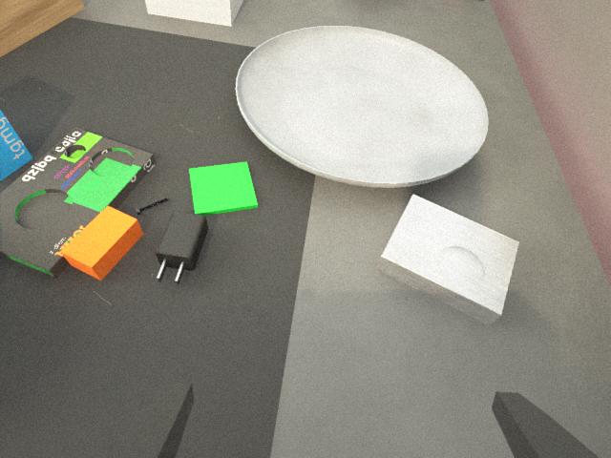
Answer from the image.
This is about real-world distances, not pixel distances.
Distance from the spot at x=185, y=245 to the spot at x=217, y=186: 7.5 cm
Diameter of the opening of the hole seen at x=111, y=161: 3.5 cm
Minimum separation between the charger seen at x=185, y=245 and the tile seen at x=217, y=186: 1.2 cm
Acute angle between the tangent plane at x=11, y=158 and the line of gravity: 0 deg
